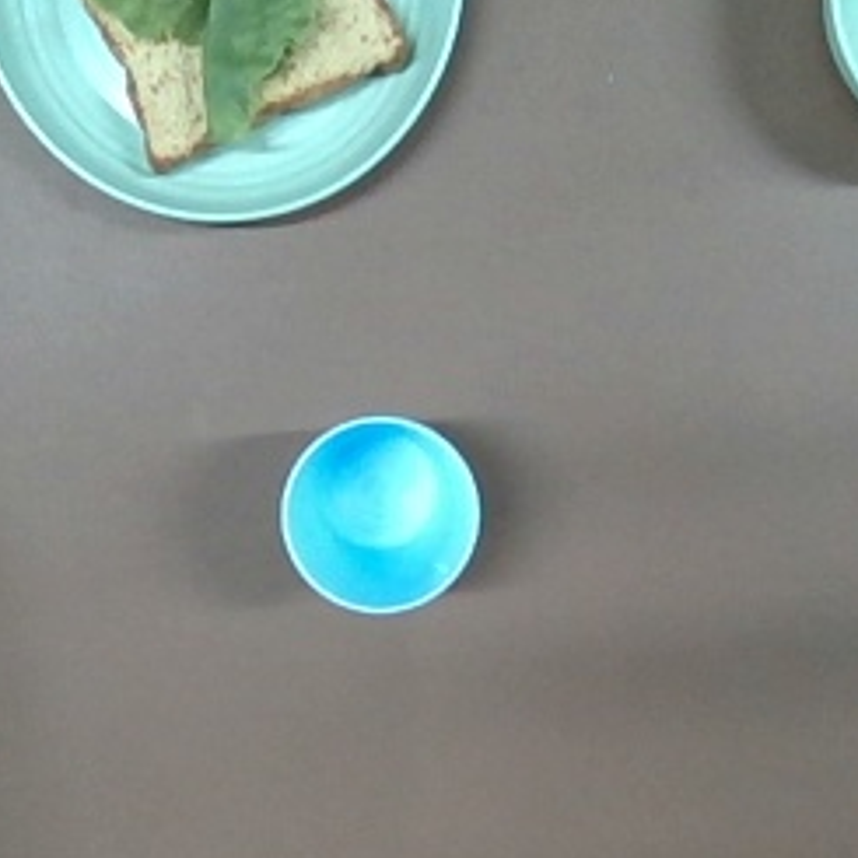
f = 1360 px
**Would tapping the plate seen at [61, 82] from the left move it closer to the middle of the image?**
yes

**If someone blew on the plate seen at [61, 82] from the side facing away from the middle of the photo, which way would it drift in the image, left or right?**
right

